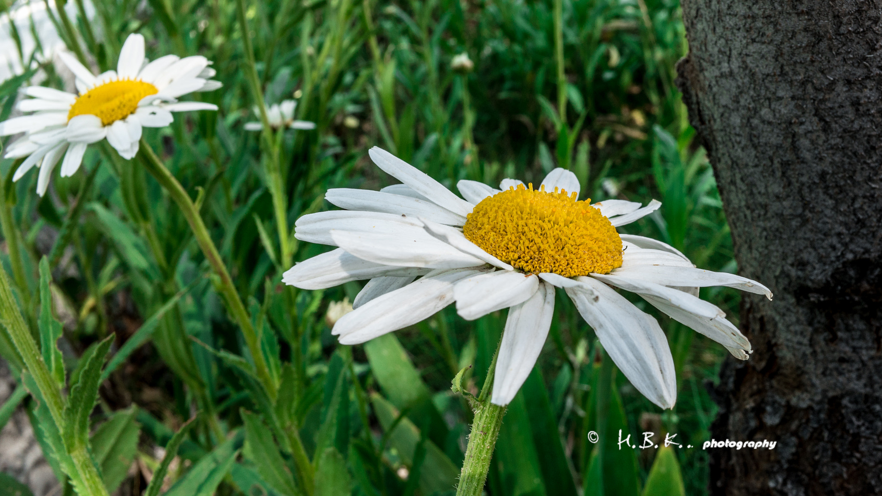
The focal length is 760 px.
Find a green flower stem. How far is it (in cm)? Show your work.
Location: (211, 258)
Opposite edges: (142, 137), (274, 399)
Span in the image = sqrt((274 - 142)^2 + (399 - 137)^2) = 293 px
True span: about 7.3 cm
Distance = focal length * true span / span in the image = 760 * 7.3 / 293 = 18.9 cm
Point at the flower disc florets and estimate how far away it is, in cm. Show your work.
Location: (544, 233)
Opposite edges: (467, 217), (620, 249)
Span in the image = sqrt((620 - 467)^2 + (249 - 217)^2) = 156 px
True span: about 2.6 cm
Distance = focal length * true span / span in the image = 760 * 2.6 / 156 = 12.7 cm
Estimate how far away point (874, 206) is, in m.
0.161
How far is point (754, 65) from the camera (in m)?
0.162
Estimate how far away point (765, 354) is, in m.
0.195
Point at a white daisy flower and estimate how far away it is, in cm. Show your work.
Location: (512, 268)
Opposite edges: (297, 228), (770, 296)
Span in the image = sqrt((770 - 297)^2 + (296 - 228)^2) = 478 px
True span: about 7.6 cm
Distance = focal length * true span / span in the image = 760 * 7.6 / 478 = 12.1 cm
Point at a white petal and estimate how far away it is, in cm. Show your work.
Location: (692, 278)
Opposite edges: (615, 269), (770, 290)
Span in the image = sqrt((770 - 615)^2 + (290 - 269)^2) = 156 px
True span: about 2.5 cm
Distance = focal length * true span / span in the image = 760 * 2.5 / 156 = 12.2 cm
